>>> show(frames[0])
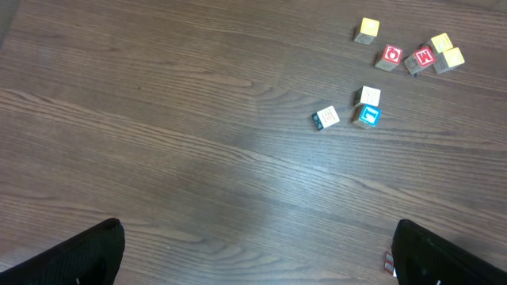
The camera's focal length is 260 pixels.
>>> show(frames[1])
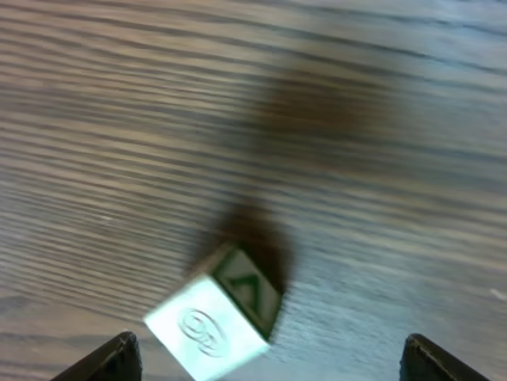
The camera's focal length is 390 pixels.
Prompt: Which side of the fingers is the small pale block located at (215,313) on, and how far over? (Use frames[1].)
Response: 1.6 cm left

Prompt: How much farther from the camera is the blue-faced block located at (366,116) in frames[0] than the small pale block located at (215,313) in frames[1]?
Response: 31.3 cm

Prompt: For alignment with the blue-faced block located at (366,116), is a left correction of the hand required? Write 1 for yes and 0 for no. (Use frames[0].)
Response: 0

